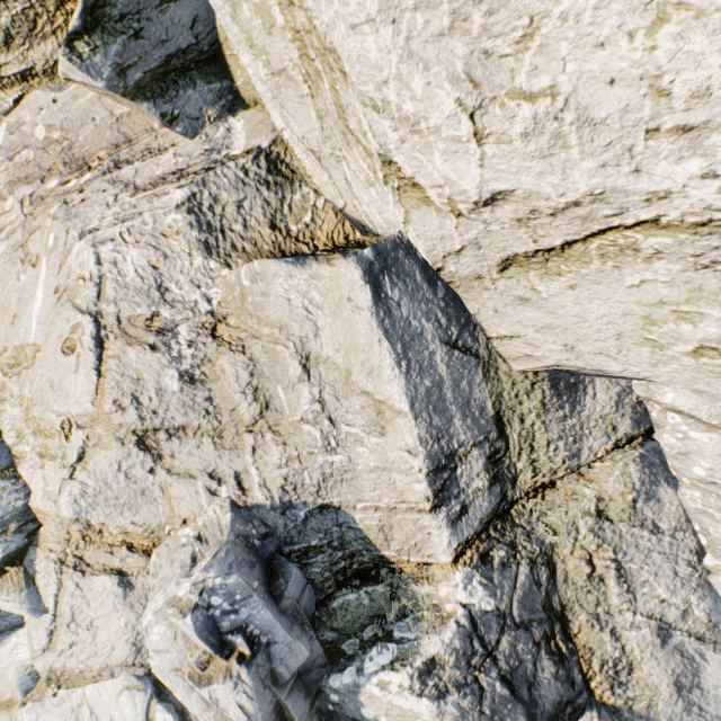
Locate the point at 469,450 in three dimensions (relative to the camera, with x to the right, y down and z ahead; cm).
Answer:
(183, 151, 607)

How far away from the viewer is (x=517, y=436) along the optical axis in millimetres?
6418

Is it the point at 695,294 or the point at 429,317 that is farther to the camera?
the point at 429,317

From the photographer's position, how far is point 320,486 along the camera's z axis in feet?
21.2

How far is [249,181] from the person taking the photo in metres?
5.96

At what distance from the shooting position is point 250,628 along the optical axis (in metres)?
5.58

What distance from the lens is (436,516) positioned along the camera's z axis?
233 inches

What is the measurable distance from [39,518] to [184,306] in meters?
5.21

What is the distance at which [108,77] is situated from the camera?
5.33m

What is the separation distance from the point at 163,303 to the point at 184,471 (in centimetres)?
299

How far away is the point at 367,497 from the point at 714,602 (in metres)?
7.35

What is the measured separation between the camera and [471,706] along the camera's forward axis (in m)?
6.38

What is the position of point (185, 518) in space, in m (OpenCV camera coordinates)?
(-3.21, 2.90, 6.60)

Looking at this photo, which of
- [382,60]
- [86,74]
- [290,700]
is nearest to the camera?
[382,60]

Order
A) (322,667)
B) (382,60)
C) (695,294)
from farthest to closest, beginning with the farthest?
(322,667) → (695,294) → (382,60)

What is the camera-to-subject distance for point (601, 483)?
6.64 meters

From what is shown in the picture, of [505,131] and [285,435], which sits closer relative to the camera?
[505,131]

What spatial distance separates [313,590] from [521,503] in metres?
4.19

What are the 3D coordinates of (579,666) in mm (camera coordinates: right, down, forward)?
(4328, 6042, 7121)

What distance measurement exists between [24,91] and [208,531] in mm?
9115

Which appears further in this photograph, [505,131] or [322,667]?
[322,667]

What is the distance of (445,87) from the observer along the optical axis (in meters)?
3.63

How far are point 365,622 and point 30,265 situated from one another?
9357 millimetres
